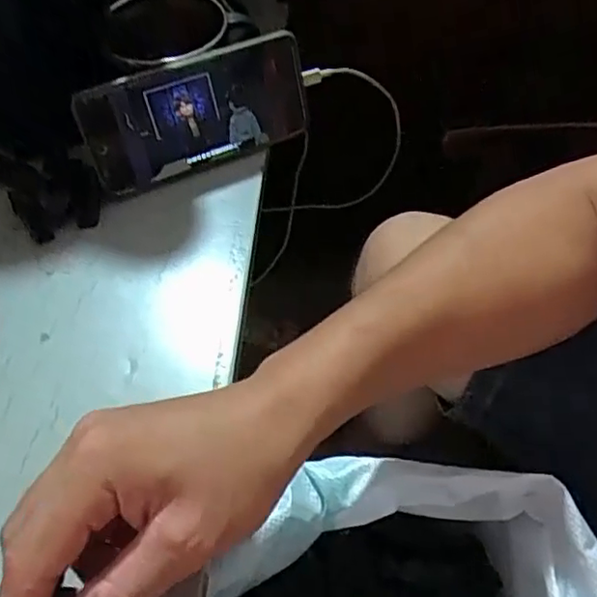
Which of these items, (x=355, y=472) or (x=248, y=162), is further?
(x=248, y=162)

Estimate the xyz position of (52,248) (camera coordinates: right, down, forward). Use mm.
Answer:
(-166, -34, 414)

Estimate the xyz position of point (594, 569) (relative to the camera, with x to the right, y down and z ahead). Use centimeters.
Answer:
(17.1, 15.7, 35.5)

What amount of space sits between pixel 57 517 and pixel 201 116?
11.60 inches

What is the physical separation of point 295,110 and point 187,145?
87mm

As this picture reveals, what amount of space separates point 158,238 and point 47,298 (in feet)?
0.267

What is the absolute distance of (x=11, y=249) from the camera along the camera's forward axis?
411 mm

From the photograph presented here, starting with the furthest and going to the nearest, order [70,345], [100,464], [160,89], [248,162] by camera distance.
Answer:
[248,162] > [160,89] > [70,345] > [100,464]

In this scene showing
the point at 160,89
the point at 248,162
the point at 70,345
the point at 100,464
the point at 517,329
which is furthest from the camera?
the point at 248,162

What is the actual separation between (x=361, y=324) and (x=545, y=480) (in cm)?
17.0

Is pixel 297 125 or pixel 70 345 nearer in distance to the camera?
pixel 70 345

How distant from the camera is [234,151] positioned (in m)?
0.453

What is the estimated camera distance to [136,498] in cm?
23.2

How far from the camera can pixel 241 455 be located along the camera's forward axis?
248mm

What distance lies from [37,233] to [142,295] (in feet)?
0.304

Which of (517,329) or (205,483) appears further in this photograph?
(517,329)

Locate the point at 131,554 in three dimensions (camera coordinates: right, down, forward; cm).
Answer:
(-6.3, 9.7, 23.4)

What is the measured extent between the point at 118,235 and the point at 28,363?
0.343 ft

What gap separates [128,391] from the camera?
0.354 metres

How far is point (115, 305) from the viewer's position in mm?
390

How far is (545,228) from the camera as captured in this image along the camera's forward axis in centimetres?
33.8

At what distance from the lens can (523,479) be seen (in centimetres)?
37.0

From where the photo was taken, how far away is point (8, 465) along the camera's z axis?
0.331m
